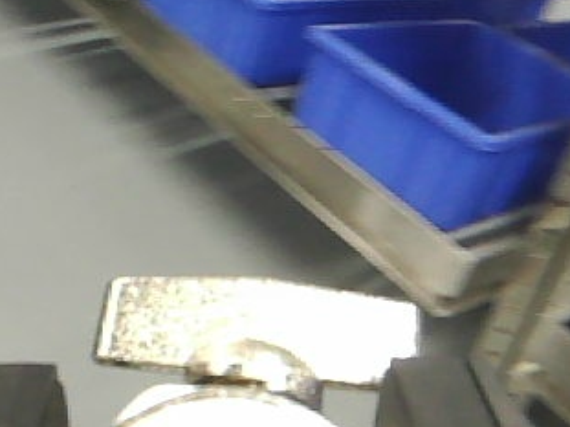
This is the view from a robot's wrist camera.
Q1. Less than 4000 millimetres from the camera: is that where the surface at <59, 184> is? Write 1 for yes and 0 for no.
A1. 1

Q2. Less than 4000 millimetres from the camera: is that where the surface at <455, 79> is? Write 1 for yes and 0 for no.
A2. 1

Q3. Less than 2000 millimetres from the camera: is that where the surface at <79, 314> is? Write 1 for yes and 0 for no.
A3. 1

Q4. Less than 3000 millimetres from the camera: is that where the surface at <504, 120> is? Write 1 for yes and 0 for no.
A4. 1

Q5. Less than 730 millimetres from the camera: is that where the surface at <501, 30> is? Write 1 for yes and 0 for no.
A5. 0

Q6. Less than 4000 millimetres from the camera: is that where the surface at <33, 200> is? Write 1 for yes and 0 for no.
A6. 1

